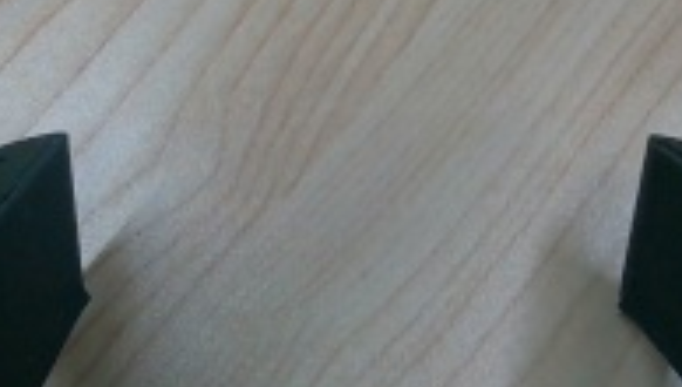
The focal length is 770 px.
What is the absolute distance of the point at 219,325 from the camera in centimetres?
10.2

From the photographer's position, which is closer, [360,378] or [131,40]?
[360,378]

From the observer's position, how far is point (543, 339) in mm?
103

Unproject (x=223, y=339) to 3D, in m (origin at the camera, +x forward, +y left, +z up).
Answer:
(0.101, 0.016, -0.019)

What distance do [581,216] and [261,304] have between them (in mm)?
47

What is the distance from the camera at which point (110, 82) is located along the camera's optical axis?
4.60 inches

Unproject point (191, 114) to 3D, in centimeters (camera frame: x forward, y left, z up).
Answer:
(11.5, 2.3, 1.2)

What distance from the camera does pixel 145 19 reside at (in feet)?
0.401

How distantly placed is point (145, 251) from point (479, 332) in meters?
0.047

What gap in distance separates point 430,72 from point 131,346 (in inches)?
2.40

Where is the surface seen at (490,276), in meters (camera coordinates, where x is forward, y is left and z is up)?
(0.107, -0.020, -0.011)

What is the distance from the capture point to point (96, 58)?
4.67 inches

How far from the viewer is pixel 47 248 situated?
0.080m

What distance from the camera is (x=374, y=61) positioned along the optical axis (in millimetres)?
121

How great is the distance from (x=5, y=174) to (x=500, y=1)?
85 millimetres

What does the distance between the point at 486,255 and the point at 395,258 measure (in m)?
0.013

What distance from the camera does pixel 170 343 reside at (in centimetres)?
10.0

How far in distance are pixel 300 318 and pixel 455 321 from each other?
0.021 meters

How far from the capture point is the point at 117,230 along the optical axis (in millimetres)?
106

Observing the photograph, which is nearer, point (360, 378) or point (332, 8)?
point (360, 378)
